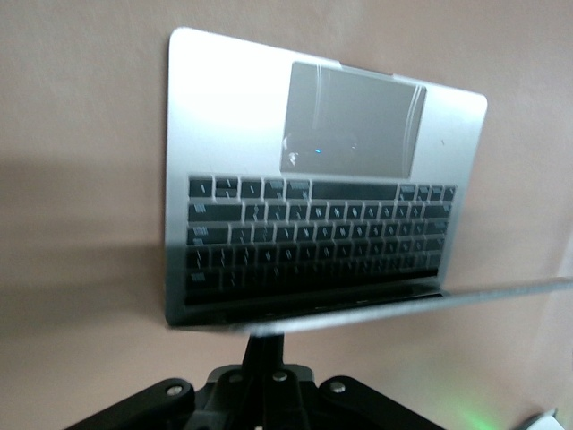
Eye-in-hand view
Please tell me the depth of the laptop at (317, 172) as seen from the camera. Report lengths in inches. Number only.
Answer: 11.6
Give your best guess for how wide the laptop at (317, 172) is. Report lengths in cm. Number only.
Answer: 22.5
